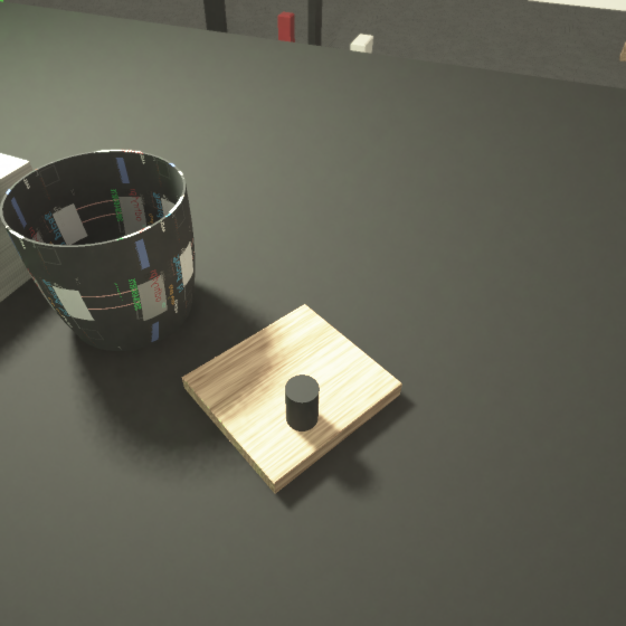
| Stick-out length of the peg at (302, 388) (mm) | 27 millimetres |
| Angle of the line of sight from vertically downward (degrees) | 45° |
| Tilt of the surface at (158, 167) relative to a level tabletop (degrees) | 90° |
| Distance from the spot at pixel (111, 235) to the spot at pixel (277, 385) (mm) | 169 millimetres |
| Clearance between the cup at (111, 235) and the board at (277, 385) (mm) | 39 millimetres |
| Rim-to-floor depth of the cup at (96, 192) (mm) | 86 millimetres |
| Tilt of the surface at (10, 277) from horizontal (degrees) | 90° |
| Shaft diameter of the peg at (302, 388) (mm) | 18 millimetres |
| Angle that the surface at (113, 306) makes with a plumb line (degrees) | 5° |
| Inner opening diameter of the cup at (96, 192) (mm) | 97 millimetres |
